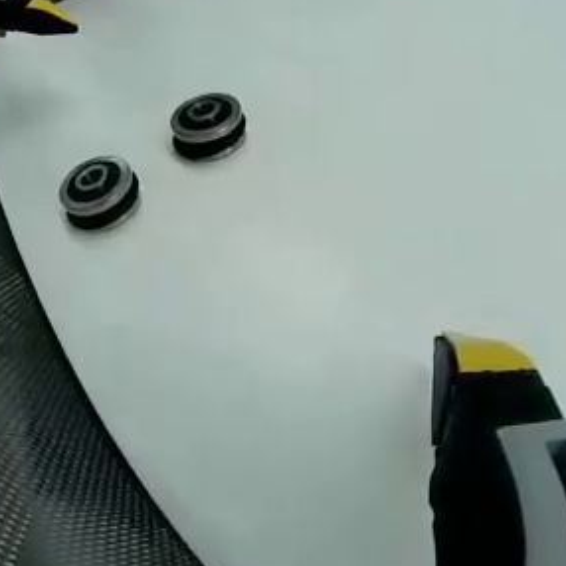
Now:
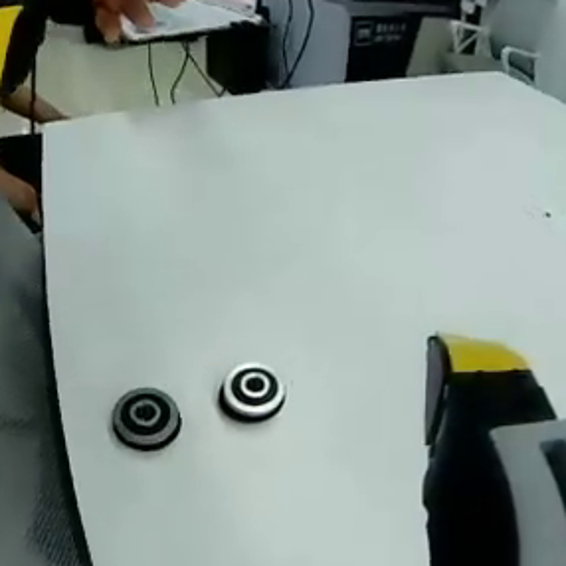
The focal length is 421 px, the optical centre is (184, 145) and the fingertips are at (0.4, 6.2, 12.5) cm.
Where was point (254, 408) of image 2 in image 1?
[210, 133]
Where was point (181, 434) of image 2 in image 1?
[136, 192]
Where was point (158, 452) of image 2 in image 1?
[116, 222]
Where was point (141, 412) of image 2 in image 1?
[88, 179]
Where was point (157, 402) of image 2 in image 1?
[103, 164]
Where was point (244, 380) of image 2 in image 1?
[191, 110]
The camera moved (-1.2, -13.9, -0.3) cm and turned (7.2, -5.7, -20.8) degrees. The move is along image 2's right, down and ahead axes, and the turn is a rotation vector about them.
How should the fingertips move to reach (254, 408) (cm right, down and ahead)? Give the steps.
Same point in image 1: (210, 133)
Lens distortion: too large to triangulate
Depth ≈ 22.9 cm
Right of the camera ≈ 4.5 cm
Down from the camera ≈ 16.9 cm
From the fingertips = (right, down, depth) - fingertips = (4.5, 16.9, 22.9) - (0.4, 6.2, 12.5) = (4.1, 10.7, 10.4) cm
Between the fingers? no
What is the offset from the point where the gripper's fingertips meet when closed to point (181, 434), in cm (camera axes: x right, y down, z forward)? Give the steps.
Same point in image 1: (136, 192)
Lens distortion: too large to triangulate
Depth ≈ 22.9 cm
Right of the camera ≈ -0.2 cm
Down from the camera ≈ 19.0 cm
From the fingertips = (right, down, depth) - fingertips = (-0.2, 19.0, 22.9) - (0.4, 6.2, 12.5) = (-0.6, 12.8, 10.4) cm
Between the fingers? no
